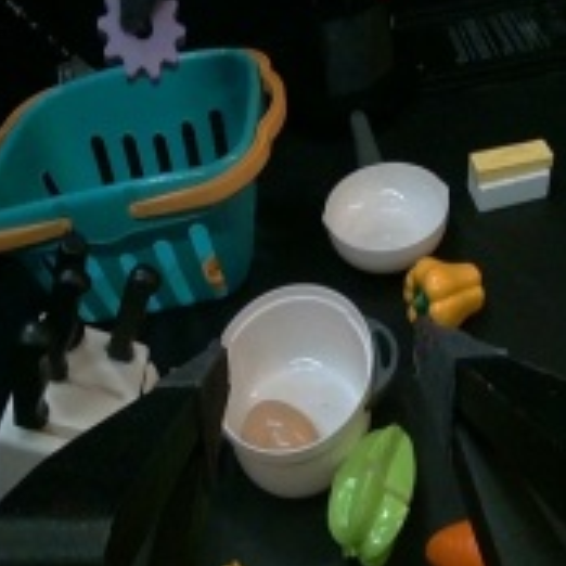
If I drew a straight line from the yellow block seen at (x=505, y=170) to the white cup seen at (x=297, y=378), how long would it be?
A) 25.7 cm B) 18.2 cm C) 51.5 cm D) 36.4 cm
A

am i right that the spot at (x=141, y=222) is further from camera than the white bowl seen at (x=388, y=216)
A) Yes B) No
B

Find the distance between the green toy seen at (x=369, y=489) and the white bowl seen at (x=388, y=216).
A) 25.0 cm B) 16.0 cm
A

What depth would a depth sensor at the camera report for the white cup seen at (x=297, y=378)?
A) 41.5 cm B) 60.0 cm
A

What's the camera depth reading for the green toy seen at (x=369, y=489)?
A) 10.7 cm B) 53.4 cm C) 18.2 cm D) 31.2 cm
D

